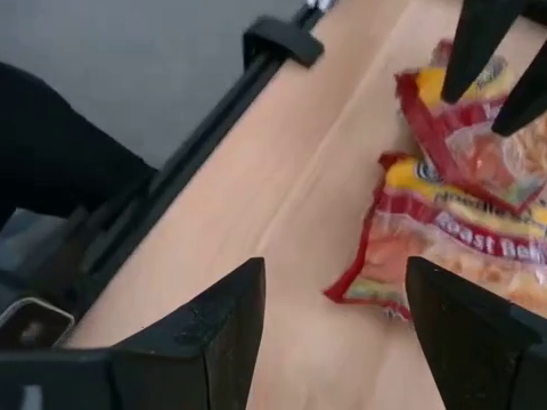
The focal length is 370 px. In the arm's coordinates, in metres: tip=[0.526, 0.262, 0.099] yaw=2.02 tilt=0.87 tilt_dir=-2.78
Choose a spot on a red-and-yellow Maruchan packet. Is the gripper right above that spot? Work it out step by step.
Red-and-yellow Maruchan packet: at (519, 256)
Where the gripper would land: (303, 333)
Error right in the picture ≈ 0.106 m
Error up in the picture ≈ 0.032 m
Picture right, in the arm's axes = (cos(yaw), sin(yaw)) = (cos(2.02), sin(2.02)) = (-0.434, 0.901)
Picture up, in the arm's axes = (-sin(yaw), cos(yaw)) = (-0.901, -0.434)
Move = error right * picture right + error up * picture up = 0.106 * (-0.434, 0.901) + 0.032 * (-0.901, -0.434) = (-0.075, 0.082) m
New position = tip + move = (0.526, 0.262) + (-0.075, 0.082) = (0.451, 0.344) m
Length of the move = sqrt((-0.075)^2 + 0.082^2) = 0.111 m
Lined up (within 0.02 m)? 0.111 >= 0.02, so no
